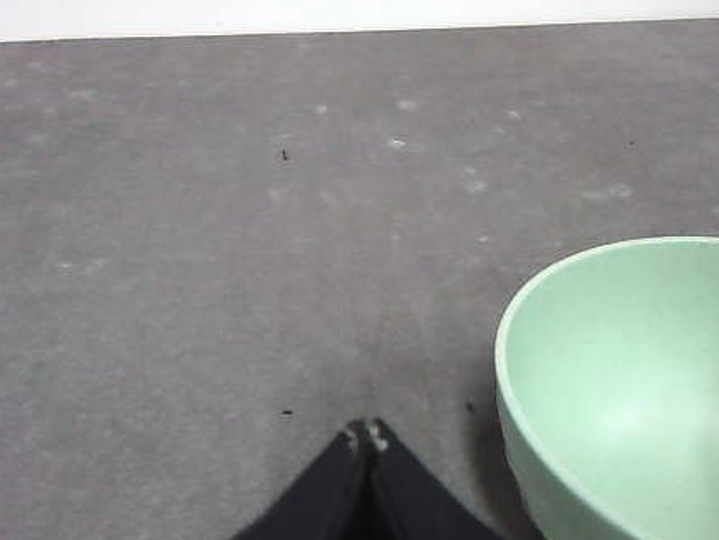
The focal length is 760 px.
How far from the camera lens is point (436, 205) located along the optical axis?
0.46m

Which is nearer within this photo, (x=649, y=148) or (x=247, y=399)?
(x=247, y=399)

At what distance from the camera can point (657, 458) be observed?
27.3cm

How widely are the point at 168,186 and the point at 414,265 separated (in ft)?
0.58

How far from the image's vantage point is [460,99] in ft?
1.98

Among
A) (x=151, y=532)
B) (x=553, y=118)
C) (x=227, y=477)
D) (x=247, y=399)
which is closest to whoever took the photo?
(x=151, y=532)

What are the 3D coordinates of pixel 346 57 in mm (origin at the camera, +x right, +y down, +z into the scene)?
(-12, -191, 693)

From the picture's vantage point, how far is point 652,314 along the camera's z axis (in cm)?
27.7

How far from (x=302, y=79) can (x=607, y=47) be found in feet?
0.93

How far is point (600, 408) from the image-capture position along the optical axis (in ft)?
0.90

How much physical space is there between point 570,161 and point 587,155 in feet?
0.05

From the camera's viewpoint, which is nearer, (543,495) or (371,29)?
(543,495)

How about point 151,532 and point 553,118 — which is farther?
point 553,118

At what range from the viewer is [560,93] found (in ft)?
2.01

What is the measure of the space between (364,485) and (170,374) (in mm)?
238

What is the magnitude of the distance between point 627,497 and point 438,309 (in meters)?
0.13

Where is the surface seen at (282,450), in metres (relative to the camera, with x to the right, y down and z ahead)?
(-0.030, 0.070, 0.293)

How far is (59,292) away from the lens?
0.38 metres

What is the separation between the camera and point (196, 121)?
0.57 meters

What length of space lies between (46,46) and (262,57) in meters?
0.21

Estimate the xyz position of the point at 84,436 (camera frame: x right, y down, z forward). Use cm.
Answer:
(-10.8, 6.6, 30.0)

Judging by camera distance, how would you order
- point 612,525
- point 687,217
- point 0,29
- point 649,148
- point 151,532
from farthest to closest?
point 0,29 → point 649,148 → point 687,217 → point 151,532 → point 612,525

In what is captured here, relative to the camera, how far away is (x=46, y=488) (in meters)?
0.28
